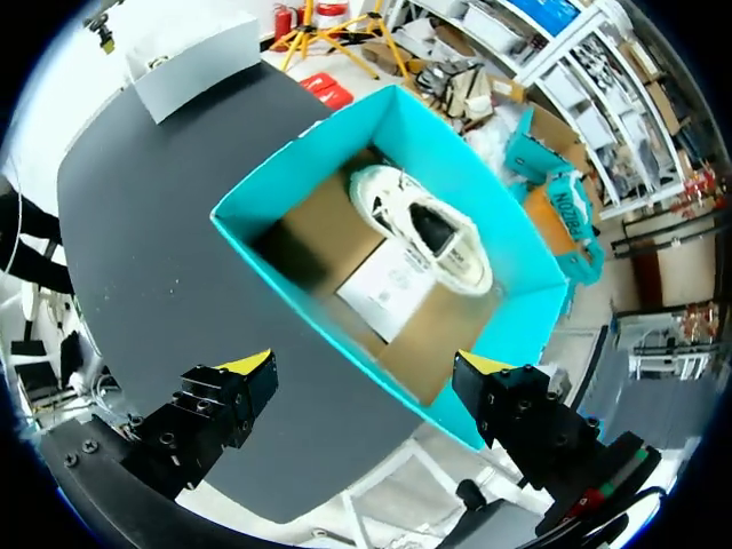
How much further from the lens than the point at <212, 391> is the shoe located at <426, 225>? No need to be exact.
About 24 centimetres
What is the distance between the camera and the point at <263, 275>? No need to be exact.
About 19 centimetres
What's the camera depth reading for the point at <170, 230>? No need to be exact.
About 30 centimetres
Given the point at <323, 191> and the point at <262, 229>, return the one farther from the camera.
The point at <323, 191>
